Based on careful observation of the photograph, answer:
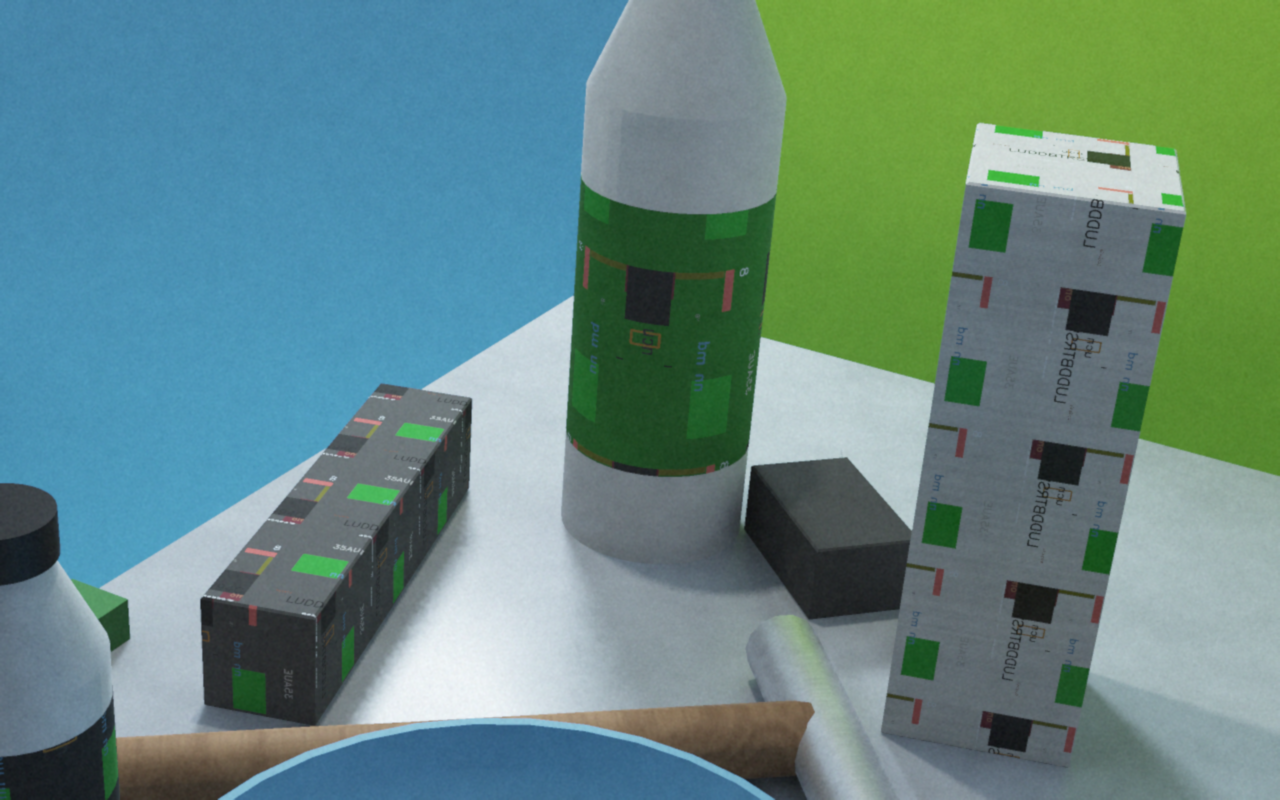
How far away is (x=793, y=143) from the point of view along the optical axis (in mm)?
1061

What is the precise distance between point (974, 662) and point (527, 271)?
6.791 feet

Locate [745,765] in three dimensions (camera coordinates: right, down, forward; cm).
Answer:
(3.5, 12.0, 59.9)

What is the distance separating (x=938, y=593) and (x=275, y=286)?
202.9 centimetres

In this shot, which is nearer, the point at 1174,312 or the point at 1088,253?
the point at 1088,253

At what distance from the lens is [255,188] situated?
2891 mm

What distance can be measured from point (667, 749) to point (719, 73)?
0.255 m

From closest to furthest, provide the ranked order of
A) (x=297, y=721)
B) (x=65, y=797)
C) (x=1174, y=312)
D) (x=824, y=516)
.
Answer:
(x=65, y=797) < (x=297, y=721) < (x=824, y=516) < (x=1174, y=312)

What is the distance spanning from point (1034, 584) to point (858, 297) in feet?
1.602

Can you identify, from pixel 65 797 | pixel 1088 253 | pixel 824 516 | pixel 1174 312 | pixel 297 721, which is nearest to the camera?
pixel 65 797

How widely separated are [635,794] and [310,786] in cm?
9.4

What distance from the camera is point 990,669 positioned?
621 millimetres

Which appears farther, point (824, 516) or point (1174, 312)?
point (1174, 312)

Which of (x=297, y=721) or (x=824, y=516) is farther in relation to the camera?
(x=824, y=516)

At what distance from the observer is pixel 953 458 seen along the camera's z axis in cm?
59.2

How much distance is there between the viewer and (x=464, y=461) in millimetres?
766

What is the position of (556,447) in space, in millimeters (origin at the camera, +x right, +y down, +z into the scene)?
(-38, 21, 823)

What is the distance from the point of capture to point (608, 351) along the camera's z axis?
704 mm

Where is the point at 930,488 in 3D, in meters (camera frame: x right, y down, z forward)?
(0.095, 0.029, 0.598)

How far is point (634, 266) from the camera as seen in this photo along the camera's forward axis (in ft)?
2.244

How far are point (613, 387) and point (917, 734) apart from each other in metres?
0.177

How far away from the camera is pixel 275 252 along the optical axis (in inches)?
104.36

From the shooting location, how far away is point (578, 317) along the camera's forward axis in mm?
716
